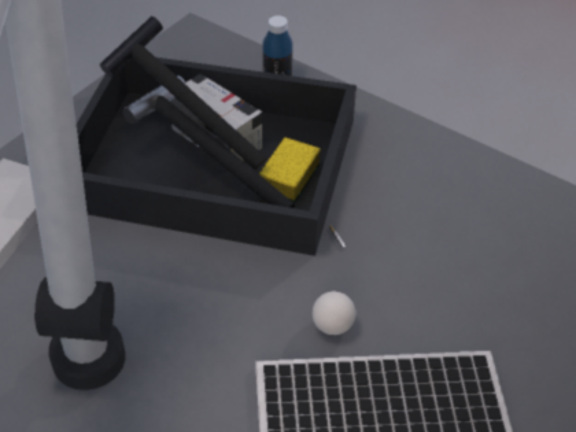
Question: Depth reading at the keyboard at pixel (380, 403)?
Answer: Roughly 1.11m.

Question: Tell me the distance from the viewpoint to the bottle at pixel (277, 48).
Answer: Roughly 1.47m.

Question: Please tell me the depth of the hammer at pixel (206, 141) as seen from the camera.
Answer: Roughly 1.34m.

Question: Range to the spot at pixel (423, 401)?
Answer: Roughly 1.11m.

